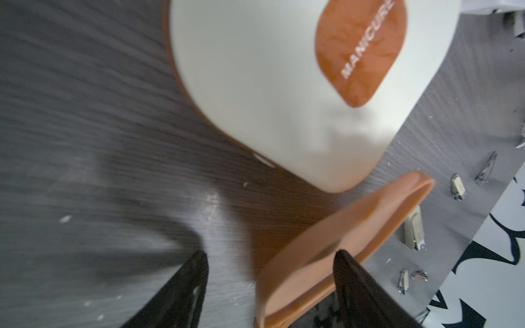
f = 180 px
[request] In a straight line, how far is the orange label from the fingertips? A rough figure will do.
[reply] 10cm.
